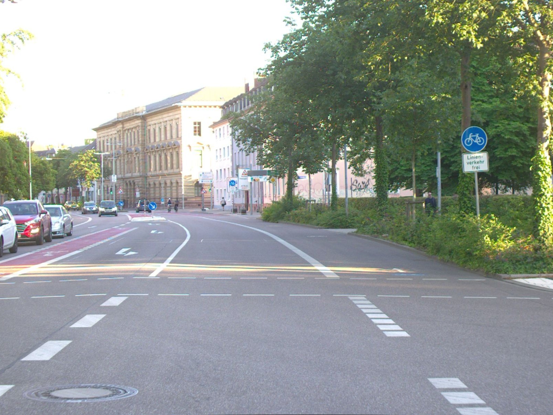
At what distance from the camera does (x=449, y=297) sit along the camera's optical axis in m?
18.2

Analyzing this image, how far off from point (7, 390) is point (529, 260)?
14882mm

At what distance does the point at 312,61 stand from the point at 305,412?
37.7 meters

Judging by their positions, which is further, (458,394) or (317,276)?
(317,276)

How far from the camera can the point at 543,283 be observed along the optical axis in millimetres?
20998

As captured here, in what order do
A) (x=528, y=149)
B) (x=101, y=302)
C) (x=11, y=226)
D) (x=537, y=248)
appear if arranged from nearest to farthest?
(x=101, y=302)
(x=537, y=248)
(x=11, y=226)
(x=528, y=149)

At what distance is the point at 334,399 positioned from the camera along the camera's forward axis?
8.84 m

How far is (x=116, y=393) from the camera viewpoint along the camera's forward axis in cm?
921

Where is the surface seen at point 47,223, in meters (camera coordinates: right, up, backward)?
(-8.22, -0.56, -42.70)

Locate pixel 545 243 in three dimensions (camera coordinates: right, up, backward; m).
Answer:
(5.17, -0.70, -22.67)

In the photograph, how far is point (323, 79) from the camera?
45988 millimetres

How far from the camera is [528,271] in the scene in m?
22.3

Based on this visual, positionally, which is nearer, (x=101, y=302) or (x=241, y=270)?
(x=101, y=302)

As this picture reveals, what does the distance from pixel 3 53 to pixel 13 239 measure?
135ft

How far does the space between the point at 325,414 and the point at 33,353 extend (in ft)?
13.6

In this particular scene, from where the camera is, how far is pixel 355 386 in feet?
30.8

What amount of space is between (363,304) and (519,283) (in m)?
5.73

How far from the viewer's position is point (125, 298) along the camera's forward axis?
705 inches

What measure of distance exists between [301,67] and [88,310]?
94.8 feet

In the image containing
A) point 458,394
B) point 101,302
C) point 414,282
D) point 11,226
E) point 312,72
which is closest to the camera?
point 458,394

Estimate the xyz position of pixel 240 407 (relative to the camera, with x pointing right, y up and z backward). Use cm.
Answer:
(-26, -143, -858)

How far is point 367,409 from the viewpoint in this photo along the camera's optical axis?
848cm
